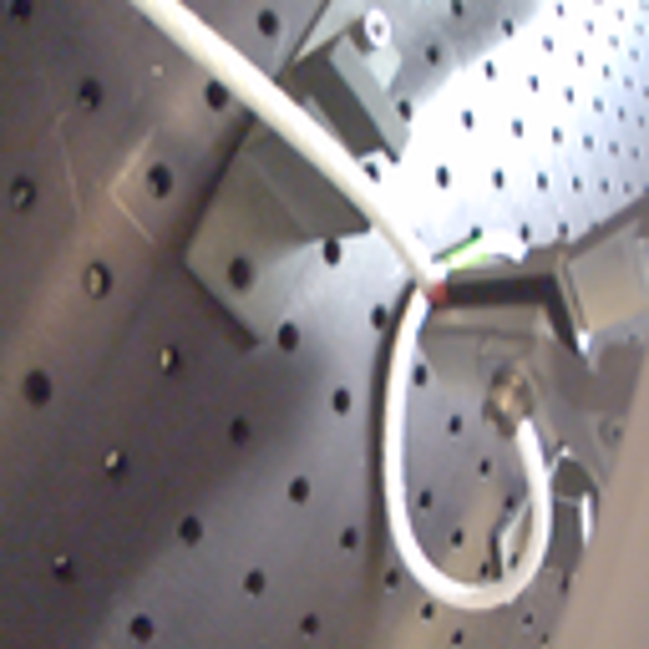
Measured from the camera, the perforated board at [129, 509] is 12.7 cm away.
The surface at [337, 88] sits 13.3 cm from the camera.
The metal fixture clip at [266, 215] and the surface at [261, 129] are 1.8 cm apart.
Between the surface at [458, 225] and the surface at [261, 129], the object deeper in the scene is the surface at [458, 225].
